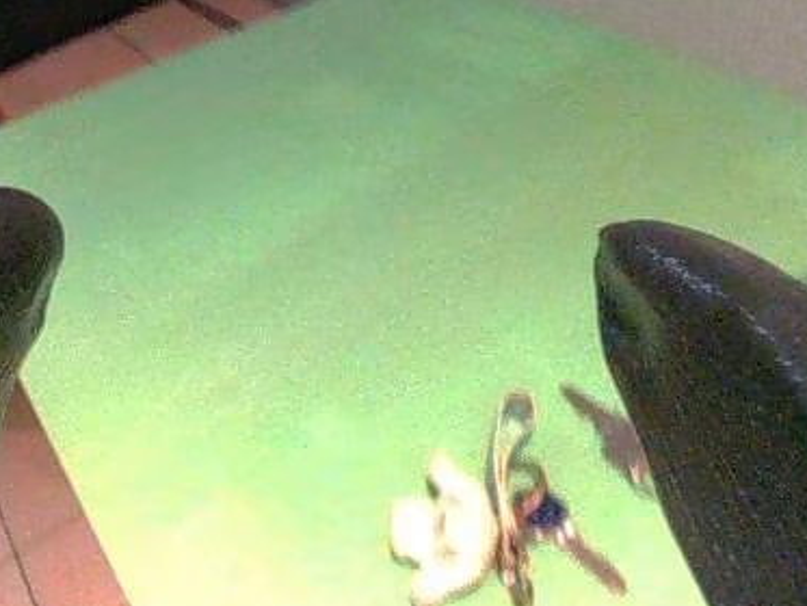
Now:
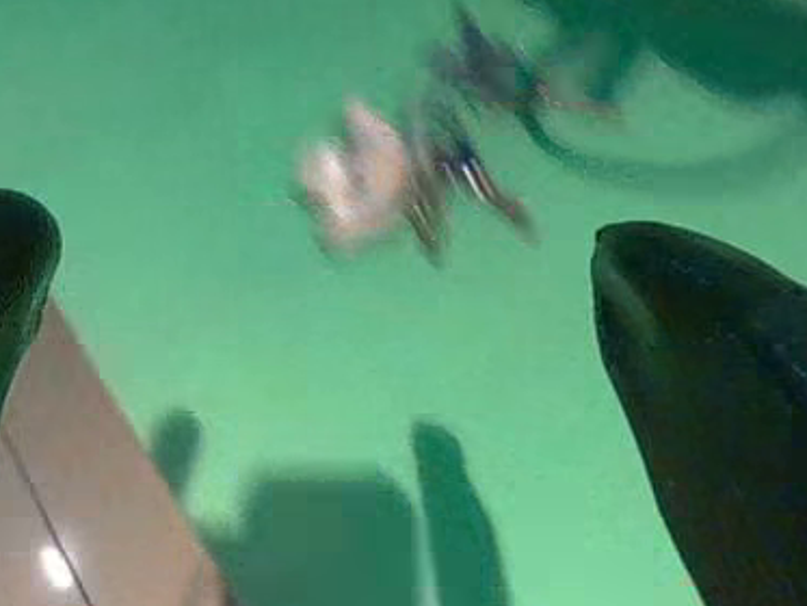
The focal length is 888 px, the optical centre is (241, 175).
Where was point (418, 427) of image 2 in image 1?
out of view
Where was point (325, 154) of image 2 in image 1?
[411, 508]
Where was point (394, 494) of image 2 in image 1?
out of view
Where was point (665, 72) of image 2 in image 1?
hidden
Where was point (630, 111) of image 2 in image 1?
hidden
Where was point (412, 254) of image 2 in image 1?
out of view
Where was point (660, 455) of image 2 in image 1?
on the gripper
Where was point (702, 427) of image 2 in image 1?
on the gripper
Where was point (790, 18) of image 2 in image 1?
out of view
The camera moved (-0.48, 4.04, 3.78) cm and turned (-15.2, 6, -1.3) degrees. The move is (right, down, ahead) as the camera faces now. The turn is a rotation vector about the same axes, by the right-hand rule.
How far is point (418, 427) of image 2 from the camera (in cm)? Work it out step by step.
Match in image 1: out of view, so can't triangulate
Depth: about 26.2 cm
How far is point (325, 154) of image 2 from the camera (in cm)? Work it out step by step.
Match in image 1: (411, 508)
Lens distortion: small
Corrected for the turn = (411, 508) rotated by (15.2, -6, 1.3) degrees = (304, 258)
Disparity in y = 258 - 154 = 104 px
Pixels from centre = 258 - 175 = 83 px
Depth = (focal length * move down - pixels from centre * move ahead) / disparity = (888 * 4.04 - 83 * 3.78) / 104 = (3587.52 - 313.74) / 104 = 3273.78 / 104 = 31.5 cm
